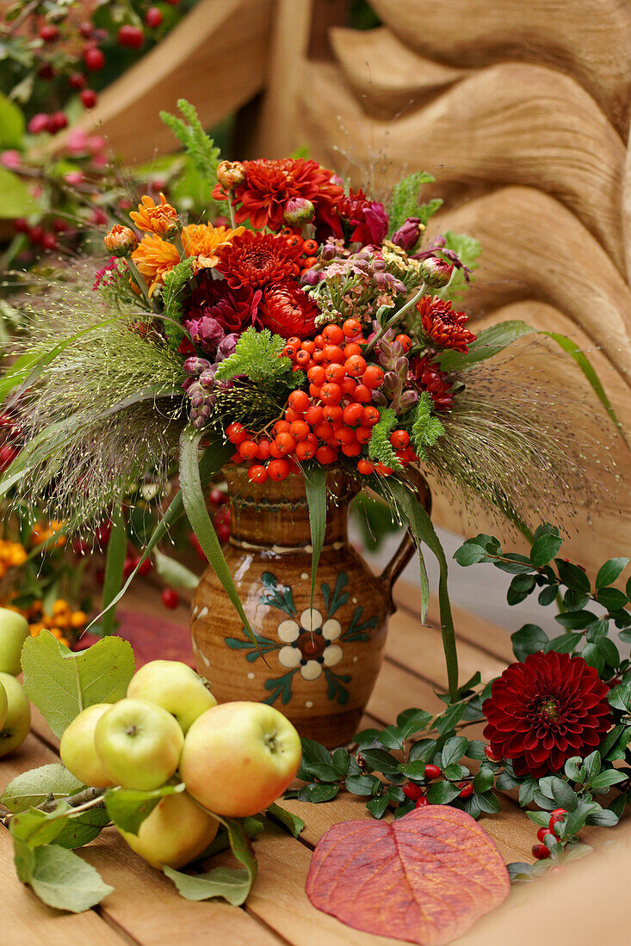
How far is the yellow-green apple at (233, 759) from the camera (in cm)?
157.8
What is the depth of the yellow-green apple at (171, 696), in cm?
161.5
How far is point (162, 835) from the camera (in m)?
1.594
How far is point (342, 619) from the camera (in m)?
1.743
